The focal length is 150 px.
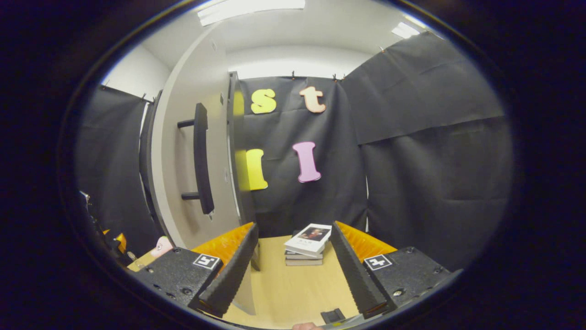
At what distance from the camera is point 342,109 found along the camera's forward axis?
117.6 centimetres

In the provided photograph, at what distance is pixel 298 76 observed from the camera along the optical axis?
119.0 cm

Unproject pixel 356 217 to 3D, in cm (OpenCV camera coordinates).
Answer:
(56.0, 49.8, 115.1)

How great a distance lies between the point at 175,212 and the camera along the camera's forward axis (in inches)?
4.64

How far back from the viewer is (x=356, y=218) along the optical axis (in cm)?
115.1

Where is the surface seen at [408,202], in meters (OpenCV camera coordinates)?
(0.752, 0.256, 0.721)

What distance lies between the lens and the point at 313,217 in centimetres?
111.1

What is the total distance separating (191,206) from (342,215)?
3.899ft

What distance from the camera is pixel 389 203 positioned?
89.7cm

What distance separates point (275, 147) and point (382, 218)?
1.073 metres

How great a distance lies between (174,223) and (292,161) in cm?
100.9

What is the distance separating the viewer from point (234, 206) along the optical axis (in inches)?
18.60

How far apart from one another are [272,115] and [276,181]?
23.49 inches

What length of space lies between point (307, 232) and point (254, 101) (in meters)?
1.185

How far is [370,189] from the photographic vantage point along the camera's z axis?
1.104 m

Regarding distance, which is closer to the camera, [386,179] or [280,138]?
[386,179]

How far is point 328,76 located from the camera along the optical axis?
1.219 meters

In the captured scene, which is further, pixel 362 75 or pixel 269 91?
pixel 269 91

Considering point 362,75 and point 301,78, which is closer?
point 362,75

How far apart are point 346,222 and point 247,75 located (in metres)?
1.816

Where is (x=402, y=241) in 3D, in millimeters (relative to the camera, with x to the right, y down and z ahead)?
(794, 603, 721)
